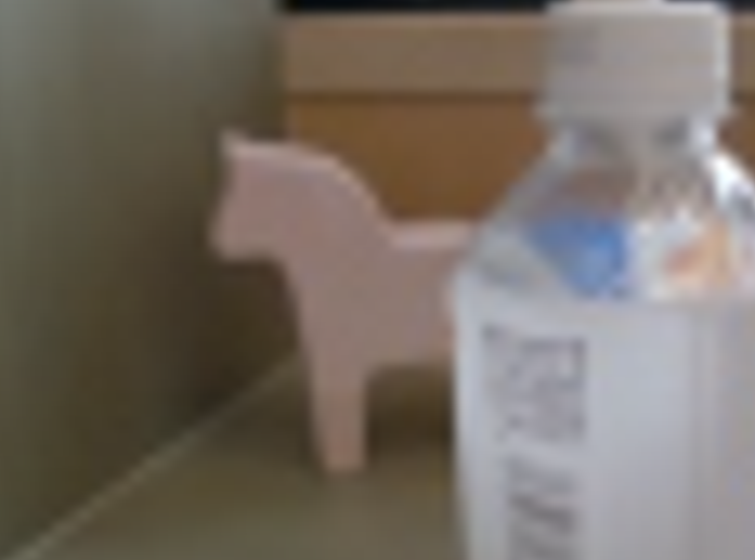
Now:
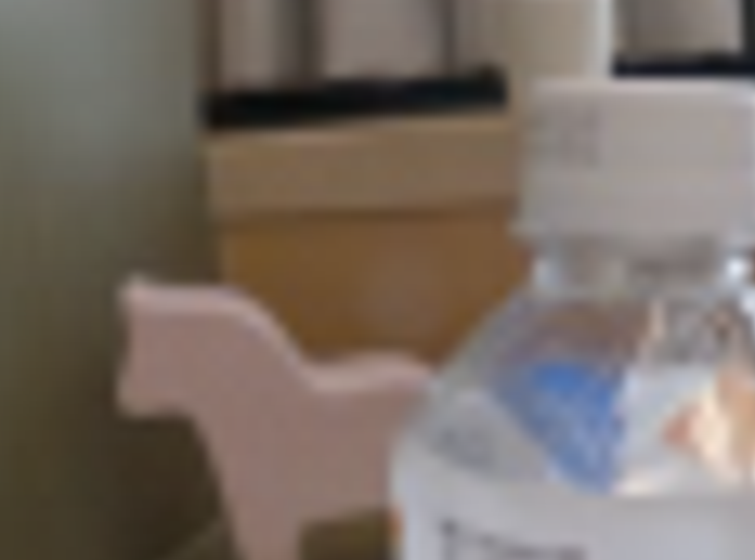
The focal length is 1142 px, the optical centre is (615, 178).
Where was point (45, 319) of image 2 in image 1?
[136, 169]
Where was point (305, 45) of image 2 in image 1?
out of view
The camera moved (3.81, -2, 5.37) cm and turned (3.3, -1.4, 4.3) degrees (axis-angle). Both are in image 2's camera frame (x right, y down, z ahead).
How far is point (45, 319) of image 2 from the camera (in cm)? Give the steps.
In image 1: (136, 169)
Lens distortion: too large to triangulate
Estimated depth: about 45.0 cm
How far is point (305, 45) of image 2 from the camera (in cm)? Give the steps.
In image 1: out of view, so can't triangulate
Estimated depth: about 80.8 cm
